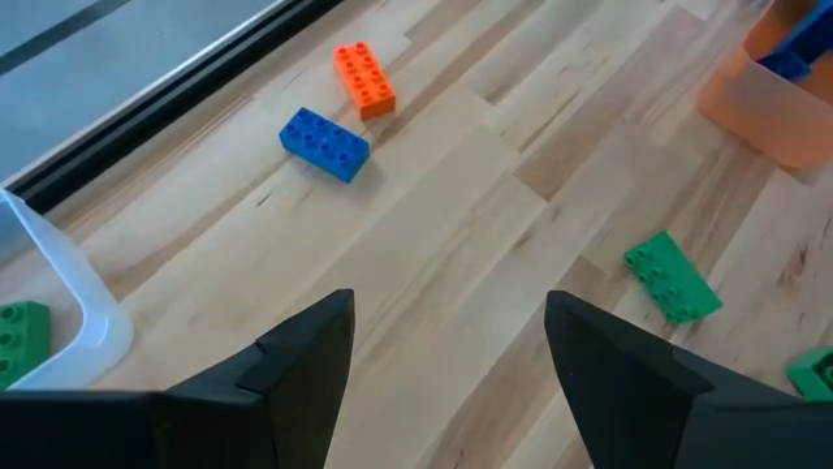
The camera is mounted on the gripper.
If this photo were flipped left-to-right, would the blue block near (319, 141) appear to the right or left of the green block near (686, 300)?
A. left B. right
B
Which edge of the photo, left or right, is the green block near (686, 300) farther from?
A. left B. right
A
